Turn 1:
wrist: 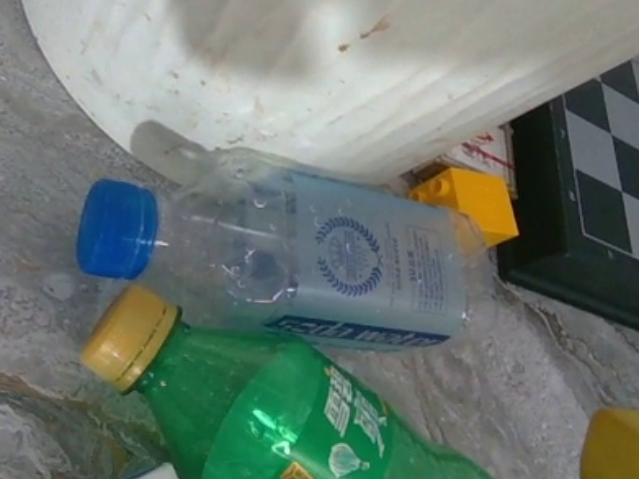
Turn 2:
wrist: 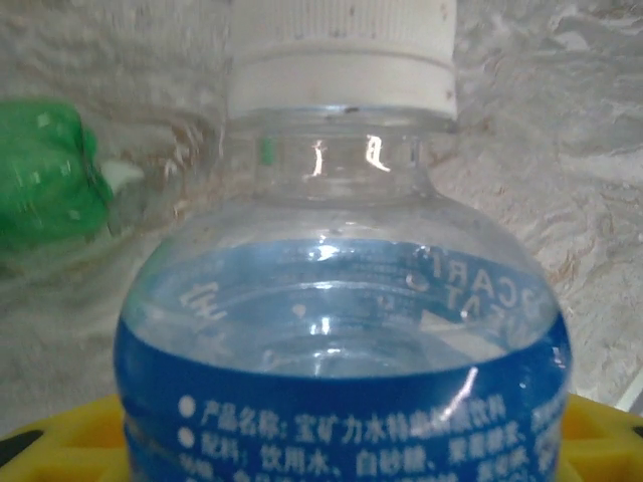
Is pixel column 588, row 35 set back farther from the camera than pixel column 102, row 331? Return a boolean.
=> True
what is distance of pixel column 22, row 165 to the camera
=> Approx. 14.8 centimetres
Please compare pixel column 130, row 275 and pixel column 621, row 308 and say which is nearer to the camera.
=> Pixel column 130, row 275
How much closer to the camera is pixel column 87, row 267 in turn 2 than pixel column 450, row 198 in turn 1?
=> 12.0 centimetres
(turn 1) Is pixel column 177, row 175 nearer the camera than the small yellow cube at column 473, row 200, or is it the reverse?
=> Pixel column 177, row 175
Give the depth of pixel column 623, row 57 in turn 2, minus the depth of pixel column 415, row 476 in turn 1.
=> 12.4 centimetres
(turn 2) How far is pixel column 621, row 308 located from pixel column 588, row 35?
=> Approx. 23.0 centimetres
